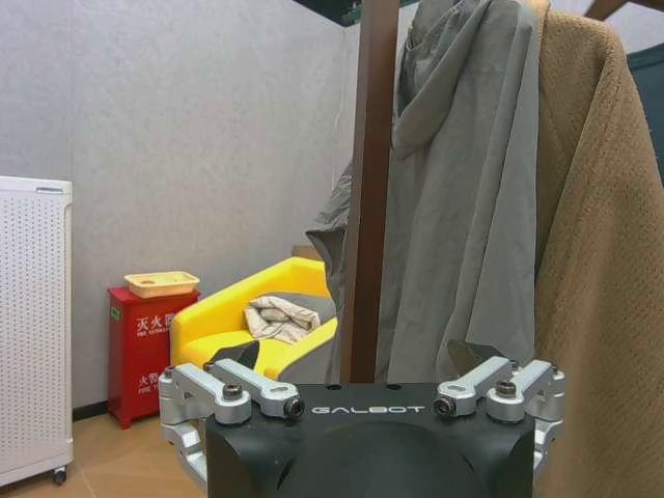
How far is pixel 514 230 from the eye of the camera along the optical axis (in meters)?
0.314
